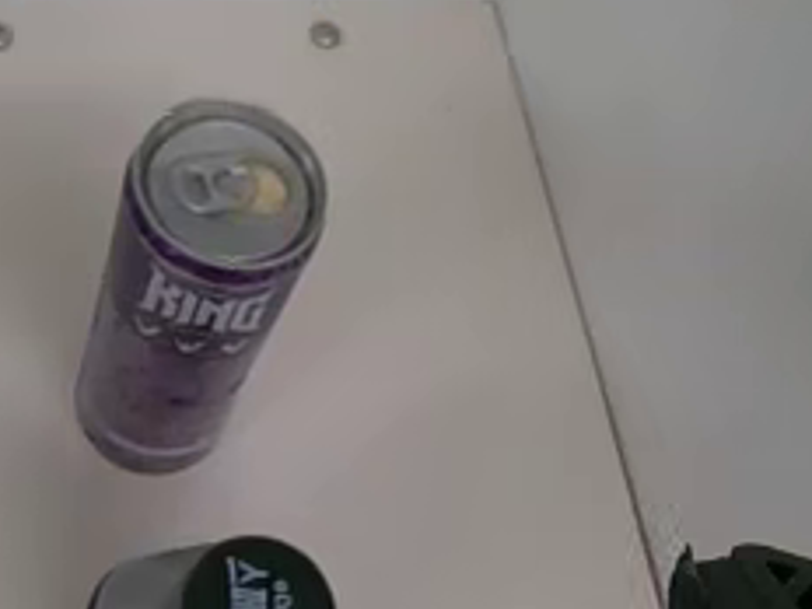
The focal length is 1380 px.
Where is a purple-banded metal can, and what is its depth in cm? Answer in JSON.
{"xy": [225, 190], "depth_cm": 37.9}
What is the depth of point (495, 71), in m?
0.61
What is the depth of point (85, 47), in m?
0.56
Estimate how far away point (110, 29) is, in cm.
57.0
